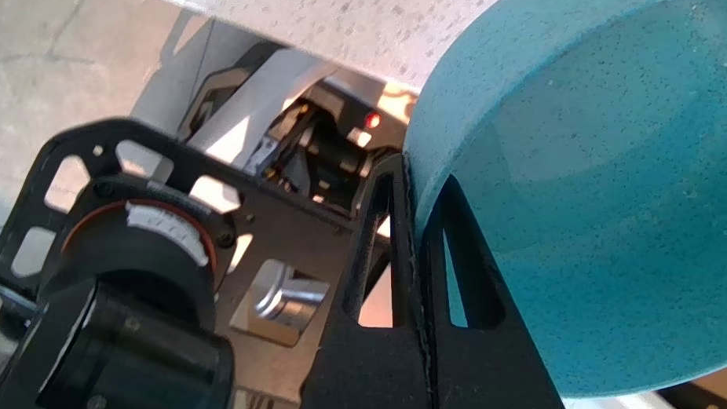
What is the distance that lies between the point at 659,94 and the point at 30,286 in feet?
1.106

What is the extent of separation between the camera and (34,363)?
179mm

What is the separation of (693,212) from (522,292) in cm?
5.7

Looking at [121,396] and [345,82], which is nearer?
[121,396]

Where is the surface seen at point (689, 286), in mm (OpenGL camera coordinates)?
(96, -24, -151)

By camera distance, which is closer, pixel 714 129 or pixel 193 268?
pixel 714 129

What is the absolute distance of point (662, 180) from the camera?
0.530 feet

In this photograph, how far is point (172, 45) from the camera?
3.362 feet

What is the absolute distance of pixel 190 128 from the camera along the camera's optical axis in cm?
94.7

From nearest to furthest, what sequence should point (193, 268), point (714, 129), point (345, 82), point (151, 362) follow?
1. point (714, 129)
2. point (151, 362)
3. point (193, 268)
4. point (345, 82)

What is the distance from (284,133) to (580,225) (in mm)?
818

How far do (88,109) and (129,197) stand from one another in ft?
2.938

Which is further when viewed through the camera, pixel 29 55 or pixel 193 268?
pixel 29 55

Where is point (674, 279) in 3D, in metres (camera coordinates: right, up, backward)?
(0.093, -0.023, -0.154)

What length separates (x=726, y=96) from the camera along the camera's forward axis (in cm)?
14.2

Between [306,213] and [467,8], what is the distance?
0.555 ft

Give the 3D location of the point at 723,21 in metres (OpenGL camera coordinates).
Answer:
(0.090, 0.046, -0.127)

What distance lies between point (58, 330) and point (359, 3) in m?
0.211

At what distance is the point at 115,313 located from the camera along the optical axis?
0.644ft

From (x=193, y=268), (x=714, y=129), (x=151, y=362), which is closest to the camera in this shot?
(x=714, y=129)

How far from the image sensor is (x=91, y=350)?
186mm

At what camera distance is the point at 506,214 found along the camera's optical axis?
172 millimetres

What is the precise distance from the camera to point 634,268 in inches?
6.36
